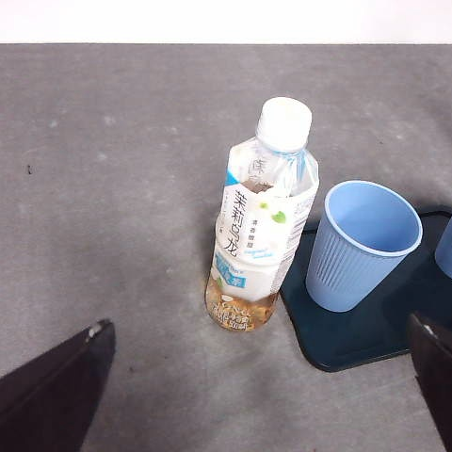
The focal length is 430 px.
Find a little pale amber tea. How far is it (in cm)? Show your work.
Location: (260, 236)
Edges: (220, 206), (305, 223)
Size in the image = sqrt((305 - 220)**2 + (223 - 206)**2) = 87 px
Real size ~ 5.9 cm
Depth = focal length * real size / size in the image = 430 * 5.9 / 87 = 29.2 cm
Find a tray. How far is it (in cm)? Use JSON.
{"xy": [378, 340], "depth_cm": 39.5}
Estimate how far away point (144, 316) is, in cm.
37.1
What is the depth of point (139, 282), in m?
0.39
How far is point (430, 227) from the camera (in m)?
0.51
